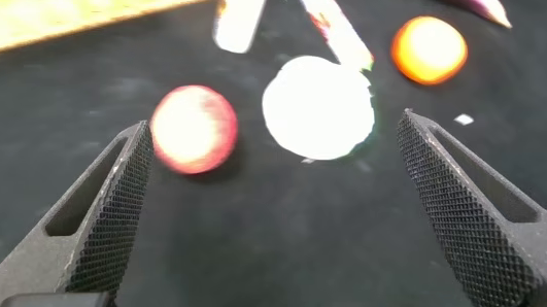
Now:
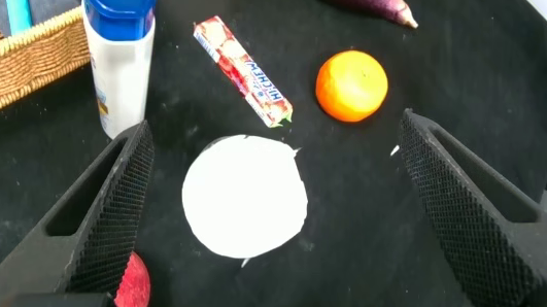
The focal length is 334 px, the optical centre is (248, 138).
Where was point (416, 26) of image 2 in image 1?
[509, 26]
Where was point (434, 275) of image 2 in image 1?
hidden
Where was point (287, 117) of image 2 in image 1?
[368, 67]
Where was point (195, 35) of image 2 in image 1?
out of view
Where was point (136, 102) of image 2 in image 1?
[251, 1]
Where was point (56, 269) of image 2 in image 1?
on the gripper
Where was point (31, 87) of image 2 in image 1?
out of view
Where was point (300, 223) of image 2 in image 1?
[361, 133]
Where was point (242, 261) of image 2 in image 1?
[303, 158]
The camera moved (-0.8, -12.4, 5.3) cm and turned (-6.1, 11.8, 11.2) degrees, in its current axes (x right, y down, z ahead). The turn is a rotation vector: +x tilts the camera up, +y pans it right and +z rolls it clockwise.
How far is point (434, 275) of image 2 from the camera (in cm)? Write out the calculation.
Match in image 1: hidden, so can't triangulate
Estimated depth ~ 34.2 cm
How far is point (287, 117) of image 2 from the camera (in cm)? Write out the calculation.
Match in image 1: (368, 67)
Lens distortion: small
With the camera's turn undone = (368, 67) rotated by (6.1, -11.8, -11.2) degrees = (279, 18)
Shift in y = 18 - 117 = -99 px
Pixels from centre = 18 - 138 = -120 px
Depth = (focal length * move down - pixels from centre * move ahead) / shift = (334 * (-12.4) - (-120) * 5.3) / (-99) = (-4141.6 - (-636)) / (-99) = -3505.6 / (-99) = 35.4 cm
